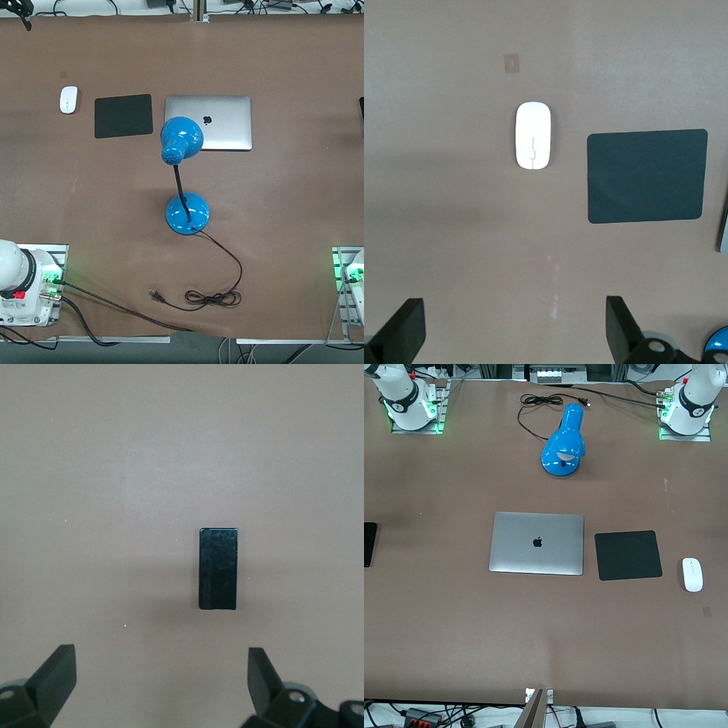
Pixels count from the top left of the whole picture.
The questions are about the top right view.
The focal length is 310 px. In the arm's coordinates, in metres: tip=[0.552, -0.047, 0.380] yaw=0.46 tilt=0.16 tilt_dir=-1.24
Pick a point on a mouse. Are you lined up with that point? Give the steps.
Mouse: pixel (533, 135)
Spot straight below the gripper: (534, 168)
Offset right in the picture ~ 0.000 m
Offset up in the picture ~ 0.057 m
Picture right, in the arm's axes = (cos(yaw), sin(yaw)) = (cos(0.46), sin(0.46)) = (0.896, 0.444)
Picture up, in the arm's axes = (-sin(yaw), cos(yaw)) = (-0.444, 0.896)
Move = offset right * picture right + offset up * picture up = 0.000 * (0.896, 0.444) + 0.057 * (-0.444, 0.896) = (-0.025, 0.051) m
New position = tip + move = (0.552, -0.047) + (-0.025, 0.051) = (0.527, 0.004) m
Distance to move = sqrt((-0.025)**2 + 0.051**2) = 0.057 m
Lined up (within 0.02 m)? 0.057 >= 0.02, so no
